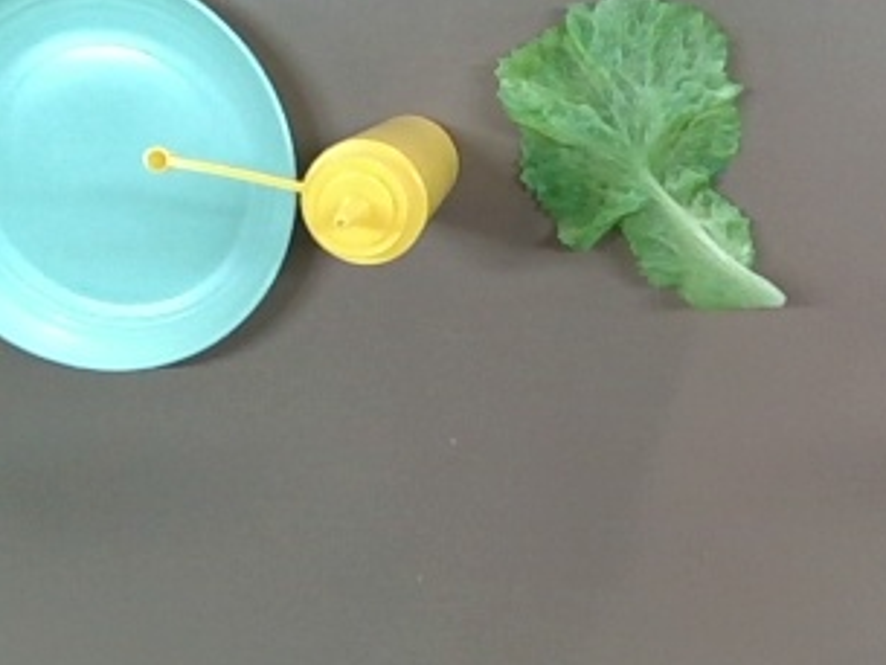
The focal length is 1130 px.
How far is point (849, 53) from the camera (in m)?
0.548
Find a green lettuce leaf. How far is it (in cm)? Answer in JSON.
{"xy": [617, 97], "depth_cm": 53.7}
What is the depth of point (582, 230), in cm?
55.5
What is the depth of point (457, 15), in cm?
54.6
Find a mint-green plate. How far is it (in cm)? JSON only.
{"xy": [56, 68], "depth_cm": 54.7}
